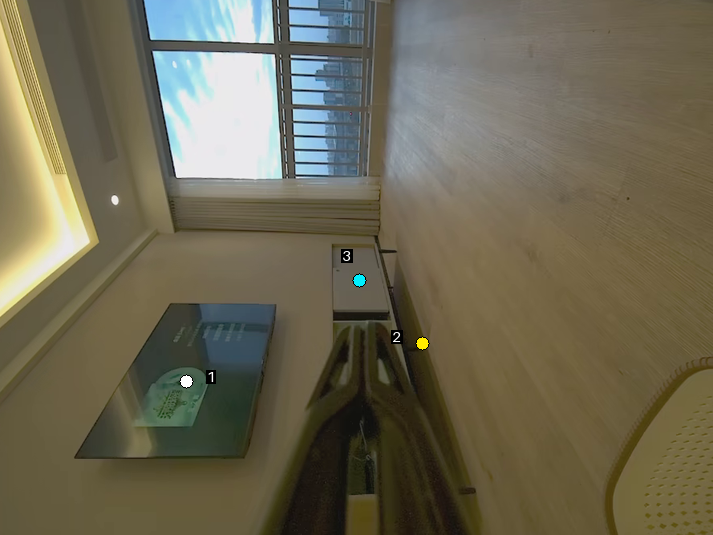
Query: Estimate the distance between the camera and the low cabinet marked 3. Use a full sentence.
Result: The low cabinet marked 3 sits 2.49m from the camera.
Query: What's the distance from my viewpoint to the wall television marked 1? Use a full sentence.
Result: The range from the camera to the wall television marked 1 is 2.09m.
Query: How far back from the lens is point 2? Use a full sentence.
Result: Judging by eye, point 2 is 2.23m from the camera.
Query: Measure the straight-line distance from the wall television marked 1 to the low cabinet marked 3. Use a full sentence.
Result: The straight-line distance between the wall television marked 1 and the low cabinet marked 3 is 1.12m.
